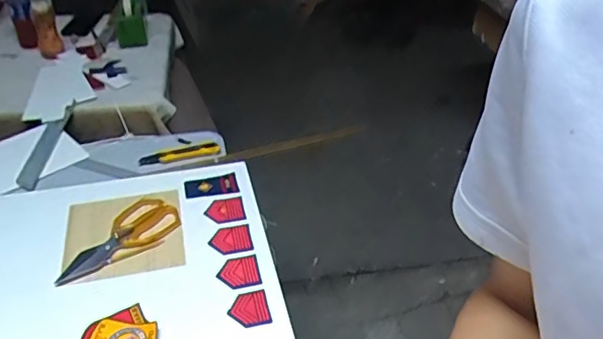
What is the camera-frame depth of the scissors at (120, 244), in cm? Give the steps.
Edge pixels: (54, 285), (176, 207)
Physical size across the view ≈ 24.5 cm
Size in pixels = √((176 - 54)² + (285 - 207)²) = 145 px
Focal length ≈ 530 px
Distance = focal length × physical size / size in pixels = 530 × 24.5 / 145 = 89.6 cm
